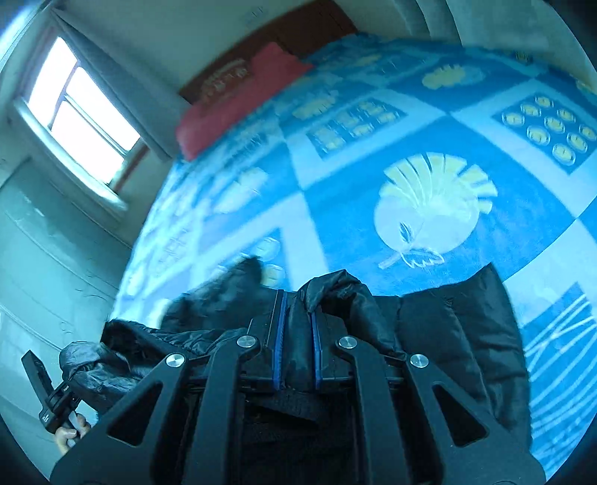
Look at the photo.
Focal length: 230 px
Prompt: the depth at the spot at column 125, row 296? Tell me briefly.
Response: Close to 582 mm.

Prompt: the depth at the spot at column 327, row 181? Tell me briefly.
Response: Close to 300 mm.

Prompt: the depth at the spot at column 438, row 168? Tell me briefly.
Response: Close to 206 mm.

Prompt: the depth at the spot at column 234, row 53? Tell me briefly.
Response: Close to 1004 mm.

